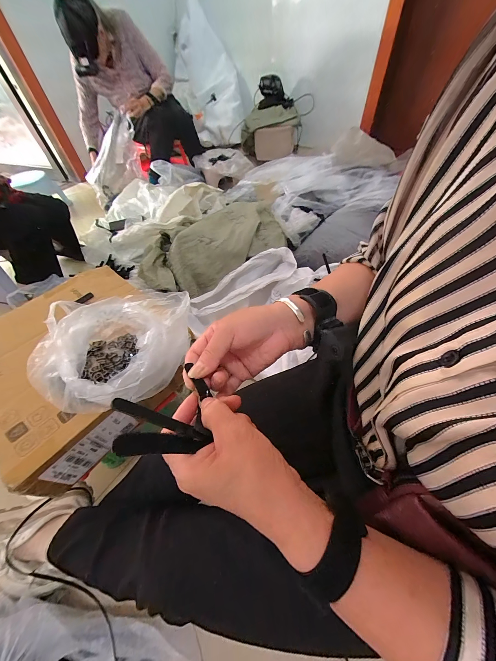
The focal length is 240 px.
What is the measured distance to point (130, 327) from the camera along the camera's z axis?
51.1 cm

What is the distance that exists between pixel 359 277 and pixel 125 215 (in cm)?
121.8

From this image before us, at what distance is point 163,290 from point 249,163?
1.023 meters

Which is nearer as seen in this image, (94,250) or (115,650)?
(115,650)

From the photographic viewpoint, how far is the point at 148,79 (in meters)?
1.249

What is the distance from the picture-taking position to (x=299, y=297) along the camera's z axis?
282 millimetres

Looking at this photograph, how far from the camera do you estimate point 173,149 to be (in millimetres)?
1687

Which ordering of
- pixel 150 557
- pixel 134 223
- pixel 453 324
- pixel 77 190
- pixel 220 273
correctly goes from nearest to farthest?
pixel 453 324 < pixel 150 557 < pixel 220 273 < pixel 134 223 < pixel 77 190

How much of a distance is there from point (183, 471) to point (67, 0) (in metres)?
1.434

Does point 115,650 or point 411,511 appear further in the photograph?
point 115,650

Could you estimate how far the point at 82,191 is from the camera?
1.612m

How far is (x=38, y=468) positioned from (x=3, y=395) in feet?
0.532

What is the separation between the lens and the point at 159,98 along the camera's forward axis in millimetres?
1242

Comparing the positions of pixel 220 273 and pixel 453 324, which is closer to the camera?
pixel 453 324

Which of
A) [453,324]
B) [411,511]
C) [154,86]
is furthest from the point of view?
[154,86]

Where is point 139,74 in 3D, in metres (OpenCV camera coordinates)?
(-0.531, -1.250, 1.191)

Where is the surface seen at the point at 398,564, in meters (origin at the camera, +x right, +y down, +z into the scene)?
(0.096, 0.149, 0.155)

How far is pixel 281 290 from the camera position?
908 mm

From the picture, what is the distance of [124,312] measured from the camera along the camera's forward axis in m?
0.474

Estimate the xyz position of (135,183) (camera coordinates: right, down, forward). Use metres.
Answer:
(-0.589, -0.771, 1.282)

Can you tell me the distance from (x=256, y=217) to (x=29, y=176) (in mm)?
1392

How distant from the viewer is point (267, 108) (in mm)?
1656

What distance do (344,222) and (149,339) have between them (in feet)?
3.188
